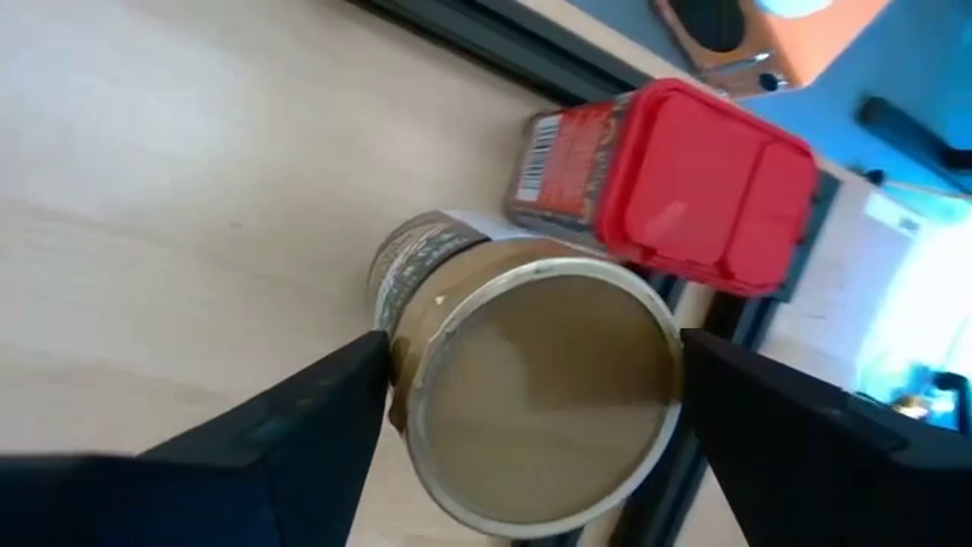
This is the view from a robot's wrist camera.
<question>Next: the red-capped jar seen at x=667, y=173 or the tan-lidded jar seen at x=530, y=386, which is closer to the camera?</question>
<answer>The tan-lidded jar is in front.</answer>
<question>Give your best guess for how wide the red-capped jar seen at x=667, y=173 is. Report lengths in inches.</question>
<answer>2.0 in, roughly.</answer>
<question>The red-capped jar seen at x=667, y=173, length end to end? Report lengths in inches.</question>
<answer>It comes to about 4.0 in.</answer>
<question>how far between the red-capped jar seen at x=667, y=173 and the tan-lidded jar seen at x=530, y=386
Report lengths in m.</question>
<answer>Best guess: 0.074 m.</answer>
